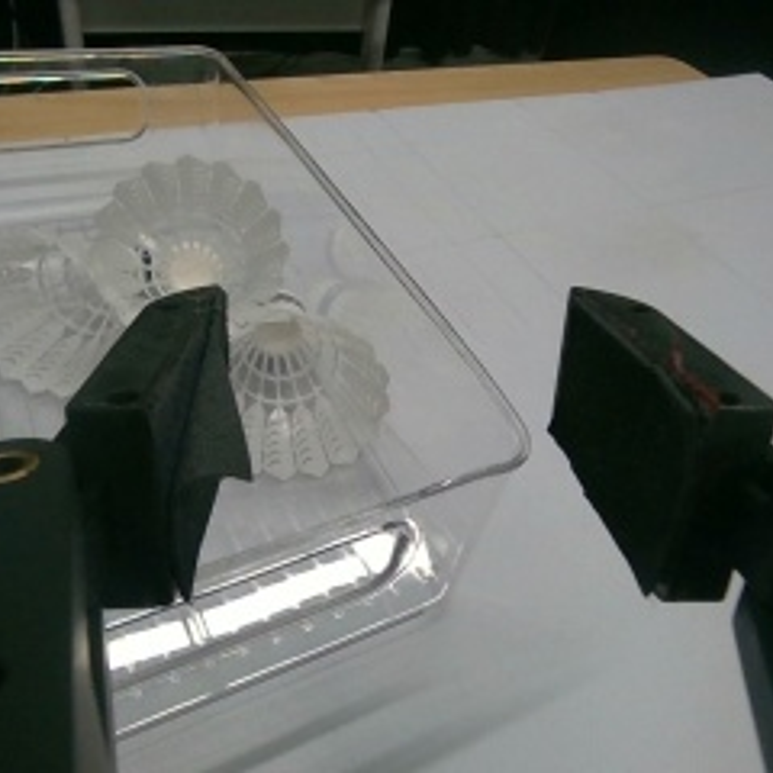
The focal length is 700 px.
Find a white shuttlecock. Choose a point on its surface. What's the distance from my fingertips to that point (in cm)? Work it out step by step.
Where the fingertips would meet: at (392, 356), depth: about 10.8 cm
White shuttlecock: at (188, 227), depth: about 25.2 cm
Ahead = object depth - fingertip depth = 25.2 - 10.8 = 14.4 cm
Right of the fingertips: about -6.7 cm
Down from the fingertips: about -5.3 cm
Distance = sqrt(ahead^2 + right^2 + down^2) = sqrt(14.4^2 + (-6.7)^2 + (-5.3)^2) = 16.7 cm
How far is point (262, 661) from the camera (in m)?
0.202
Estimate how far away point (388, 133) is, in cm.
45.1
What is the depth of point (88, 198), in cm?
35.5
